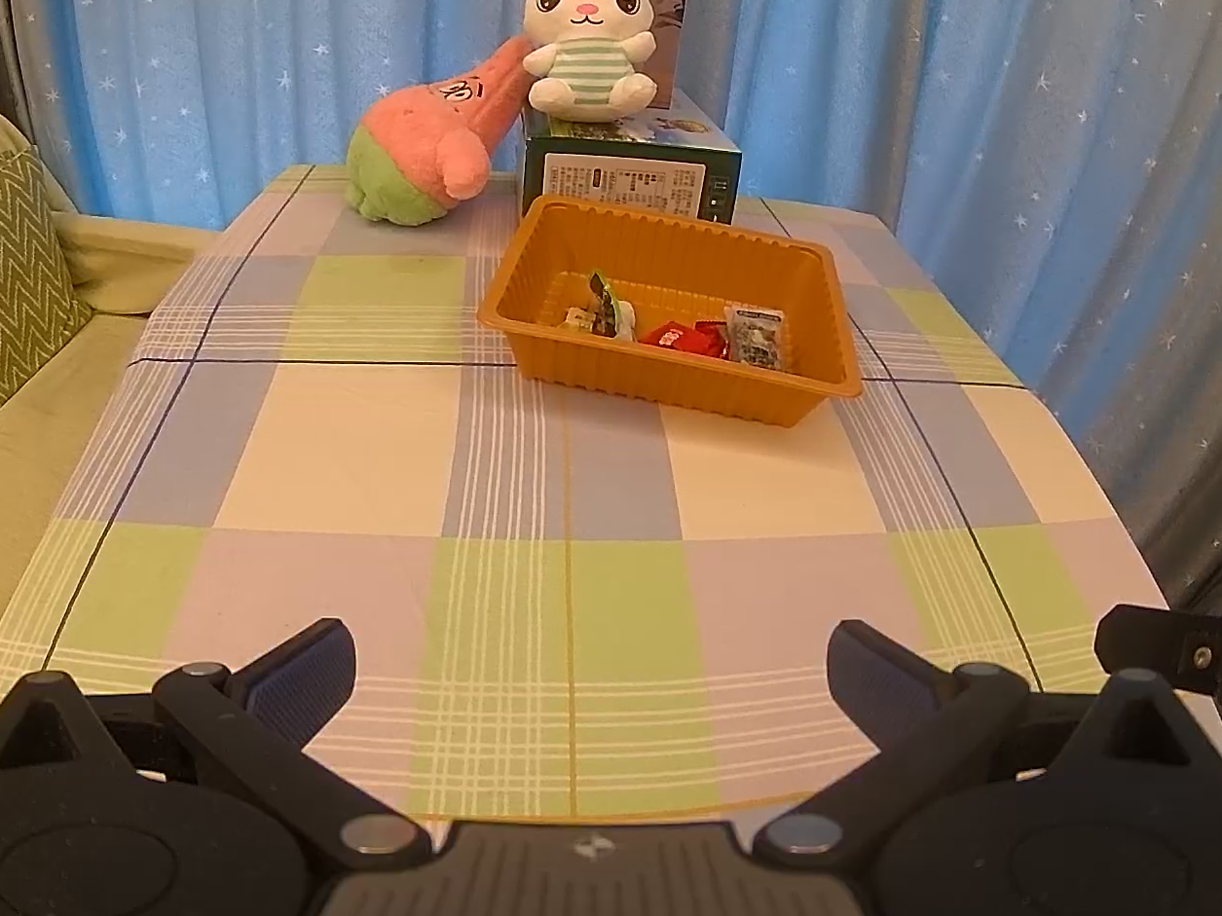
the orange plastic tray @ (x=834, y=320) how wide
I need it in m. 0.273
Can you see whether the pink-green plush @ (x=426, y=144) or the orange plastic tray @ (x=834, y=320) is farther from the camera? pink-green plush
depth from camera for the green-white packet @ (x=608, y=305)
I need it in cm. 57.5
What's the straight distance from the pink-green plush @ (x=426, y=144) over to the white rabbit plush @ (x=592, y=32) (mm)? 196
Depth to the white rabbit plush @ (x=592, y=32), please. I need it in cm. 59.2
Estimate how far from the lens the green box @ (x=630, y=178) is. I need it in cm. 64.8
